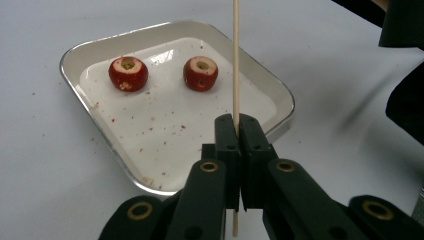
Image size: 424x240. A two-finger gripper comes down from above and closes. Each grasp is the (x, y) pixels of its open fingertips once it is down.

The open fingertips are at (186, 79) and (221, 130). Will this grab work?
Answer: No

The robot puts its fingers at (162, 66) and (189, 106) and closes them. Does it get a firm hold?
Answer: No

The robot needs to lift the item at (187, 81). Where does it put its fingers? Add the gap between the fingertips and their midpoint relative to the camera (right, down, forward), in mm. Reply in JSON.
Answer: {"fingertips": [[170, 73], [226, 86]], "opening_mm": 50, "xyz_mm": [-12, -36, 194]}

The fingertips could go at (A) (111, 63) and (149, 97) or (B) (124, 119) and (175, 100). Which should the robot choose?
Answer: A

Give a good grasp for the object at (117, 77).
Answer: [[94, 81], [161, 78]]

